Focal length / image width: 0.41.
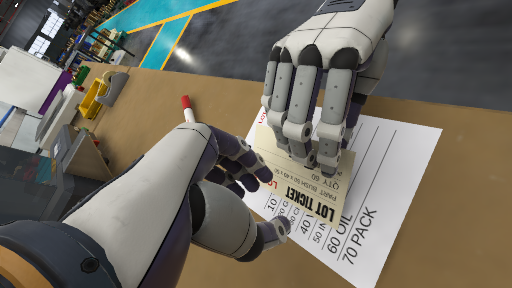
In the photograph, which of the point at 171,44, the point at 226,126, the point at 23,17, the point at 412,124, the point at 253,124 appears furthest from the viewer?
the point at 23,17

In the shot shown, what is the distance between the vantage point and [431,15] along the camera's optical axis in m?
1.100

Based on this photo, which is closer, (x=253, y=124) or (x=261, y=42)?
(x=253, y=124)

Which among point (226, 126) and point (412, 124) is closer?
point (412, 124)

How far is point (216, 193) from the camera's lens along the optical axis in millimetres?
100

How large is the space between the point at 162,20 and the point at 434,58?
482.1 centimetres

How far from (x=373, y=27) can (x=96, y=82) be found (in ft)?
4.449

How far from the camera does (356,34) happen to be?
135mm

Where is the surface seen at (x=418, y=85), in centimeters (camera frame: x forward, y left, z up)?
(101.6, -75.8, 27.3)

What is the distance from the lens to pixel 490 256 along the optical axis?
0.141 meters

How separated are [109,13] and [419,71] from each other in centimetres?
1437.1

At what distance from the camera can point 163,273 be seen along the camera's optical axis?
7.0 centimetres

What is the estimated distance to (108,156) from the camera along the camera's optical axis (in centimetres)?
67.2

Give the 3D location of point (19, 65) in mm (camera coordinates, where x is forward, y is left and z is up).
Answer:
(1765, 1916, 636)

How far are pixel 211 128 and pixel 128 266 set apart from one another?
98 mm

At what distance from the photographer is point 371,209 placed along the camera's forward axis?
0.623 feet

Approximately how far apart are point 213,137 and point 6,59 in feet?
8.470

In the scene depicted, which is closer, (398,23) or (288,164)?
(288,164)

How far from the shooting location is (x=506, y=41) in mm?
876

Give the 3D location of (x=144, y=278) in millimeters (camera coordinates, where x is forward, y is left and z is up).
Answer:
(63, 32, -39)

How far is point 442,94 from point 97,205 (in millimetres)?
1247

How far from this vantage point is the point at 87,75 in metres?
1.675

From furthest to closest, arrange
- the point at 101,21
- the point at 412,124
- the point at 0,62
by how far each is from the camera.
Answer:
1. the point at 101,21
2. the point at 0,62
3. the point at 412,124
